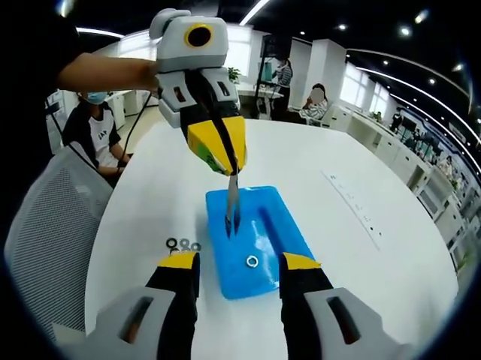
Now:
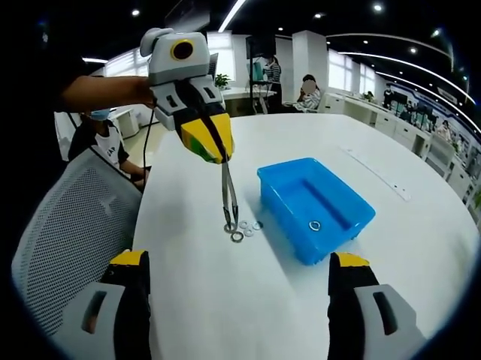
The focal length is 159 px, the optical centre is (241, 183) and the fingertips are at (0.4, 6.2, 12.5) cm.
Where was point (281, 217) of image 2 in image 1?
[215, 247]
